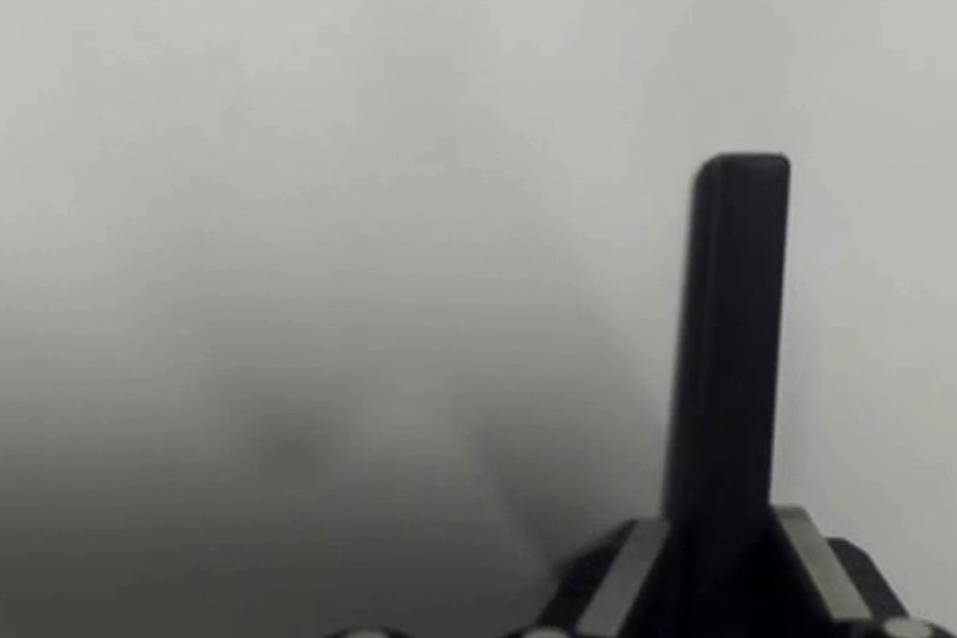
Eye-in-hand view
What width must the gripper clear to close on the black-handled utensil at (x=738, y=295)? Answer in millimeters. Roughly 14 mm.
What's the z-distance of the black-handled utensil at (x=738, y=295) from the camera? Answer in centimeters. Roughly 16.3 cm.
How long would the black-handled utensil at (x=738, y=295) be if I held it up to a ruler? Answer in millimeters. Roughly 58 mm.
